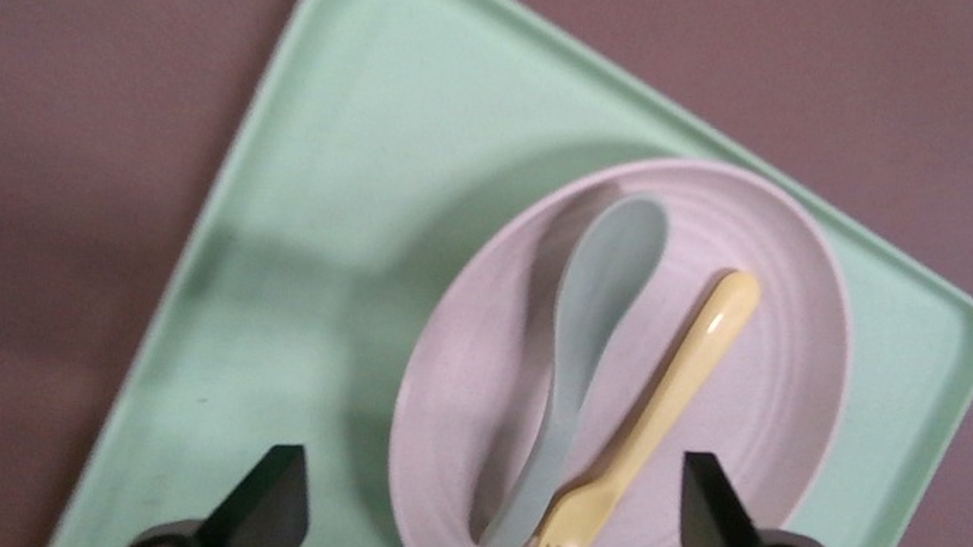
- How does the arm need to move the fingertips, in the gripper frame, to reach the fork located at x=583, y=508?
- 2.9 centimeters right, 5.2 centimeters down and 9.4 centimeters forward, gripper frame.
- How far ahead of the fingertips, in the direction they point, is the plate located at x=471, y=396?
- 7.1 centimeters more.
- how far is the tray located at x=422, y=107 in front of gripper along the direction its pointing
- 5.8 centimeters along the approach axis.
- Which way, and how far, should the hand shift sideways to be centered on the tray located at x=422, y=107?
- Around 2.6 centimeters left.
- In this picture, the plate located at x=471, y=396 is left of the gripper or right?
- From what I can see, left.
- vertical offset of the tray located at x=422, y=107 from the tool axis in the gripper frame?
- Looks like 10.0 centimeters up.
